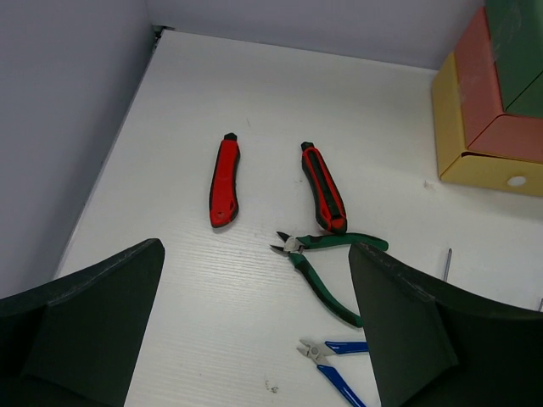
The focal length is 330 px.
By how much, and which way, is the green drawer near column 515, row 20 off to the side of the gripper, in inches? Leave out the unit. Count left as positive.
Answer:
-11.5
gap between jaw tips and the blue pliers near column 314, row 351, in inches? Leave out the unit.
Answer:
11.2
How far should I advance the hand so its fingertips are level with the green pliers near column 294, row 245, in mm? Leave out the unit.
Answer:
157
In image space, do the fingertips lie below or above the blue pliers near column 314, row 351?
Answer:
Above.
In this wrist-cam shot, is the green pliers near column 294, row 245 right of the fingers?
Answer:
Yes.
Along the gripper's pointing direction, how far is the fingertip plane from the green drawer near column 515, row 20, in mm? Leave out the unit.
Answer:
334
